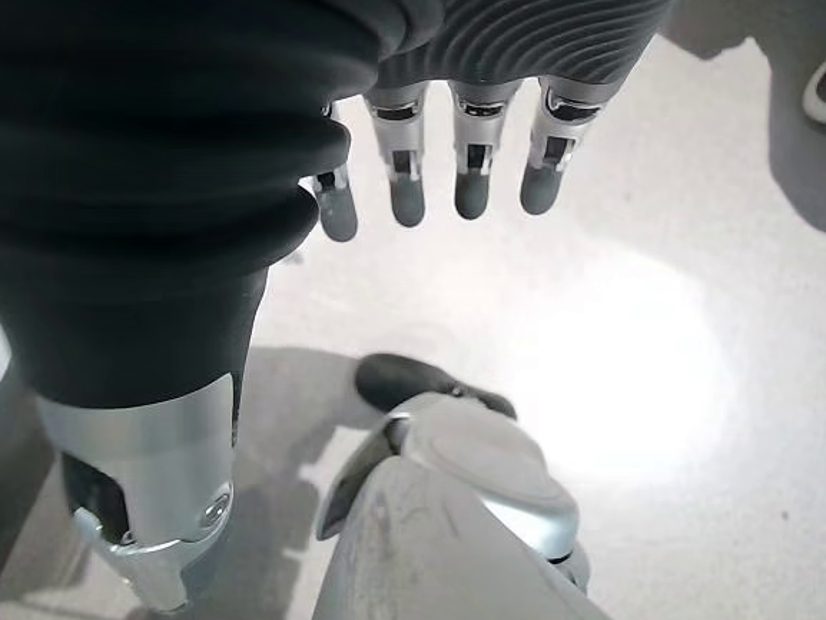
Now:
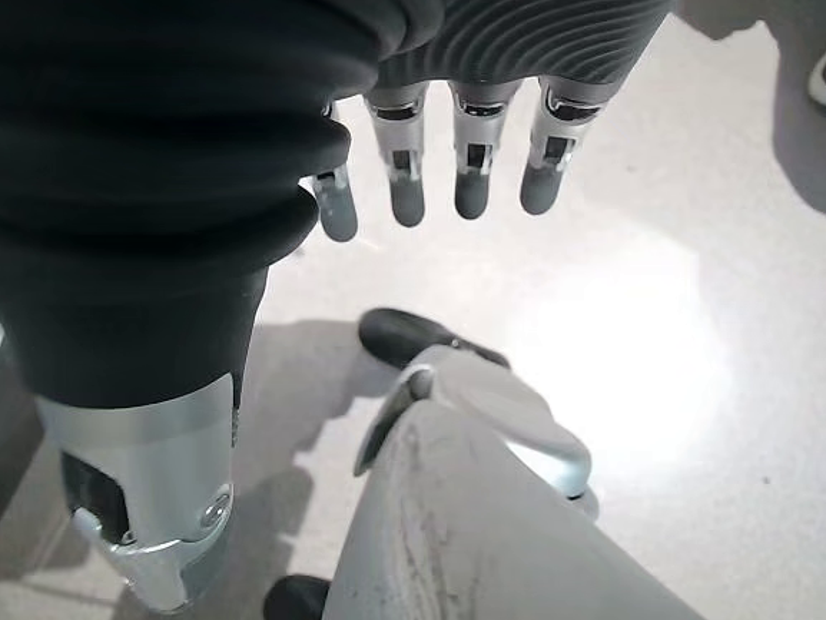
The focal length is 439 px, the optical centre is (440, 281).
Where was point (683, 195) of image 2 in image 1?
[682, 220]
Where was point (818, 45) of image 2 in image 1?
[810, 60]
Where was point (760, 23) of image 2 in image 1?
[750, 40]
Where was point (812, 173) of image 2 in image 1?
[812, 192]
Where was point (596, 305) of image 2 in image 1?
[598, 339]
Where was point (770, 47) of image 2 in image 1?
[762, 65]
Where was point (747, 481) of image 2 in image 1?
[766, 517]
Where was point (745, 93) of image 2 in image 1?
[738, 113]
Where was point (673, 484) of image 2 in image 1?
[689, 524]
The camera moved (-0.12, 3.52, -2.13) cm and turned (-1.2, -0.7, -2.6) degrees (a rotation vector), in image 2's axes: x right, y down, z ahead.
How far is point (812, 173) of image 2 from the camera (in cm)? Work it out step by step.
Match in image 1: (812, 192)
Lens distortion: small
Corrected for the turn = (812, 192) rotated by (1.2, 0.7, 2.6) degrees = (827, 199)
Parallax in y = 199 - 173 = 26 px
Pixels from centre = 199 - 281 = -82 px
Depth = (focal length · move down - pixels from centre · move ahead) / parallax = (439 · 3.52 - (-82) · (-2.13)) / 26 = (1545.28 - 174.66) / 26 = 1370.62 / 26 = 52.7 cm
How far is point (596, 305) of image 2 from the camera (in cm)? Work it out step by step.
Match in image 1: (598, 339)
Lens distortion: small
Corrected for the turn = (598, 339) rotated by (1.2, 0.7, 2.6) degrees = (601, 337)
Parallax in y = 337 - 305 = 32 px
Pixels from centre = 337 - 281 = 56 px
Depth = (focal length · move down - pixels from centre · move ahead) / parallax = (439 · 3.52 - 56 · (-2.13)) / 32 = (1545.28 - (-119.28)) / 32 = 1664.56 / 32 = 52.0 cm
